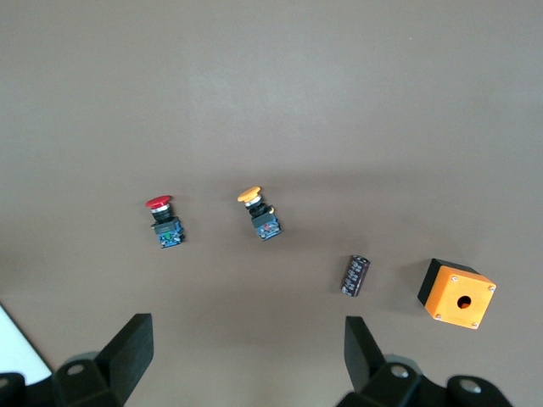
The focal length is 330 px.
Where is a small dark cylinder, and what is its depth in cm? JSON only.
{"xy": [355, 275], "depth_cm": 52.3}
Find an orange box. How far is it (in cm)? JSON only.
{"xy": [457, 293], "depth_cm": 48.5}
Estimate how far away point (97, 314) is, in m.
0.583
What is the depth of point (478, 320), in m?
0.492
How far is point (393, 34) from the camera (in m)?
0.466
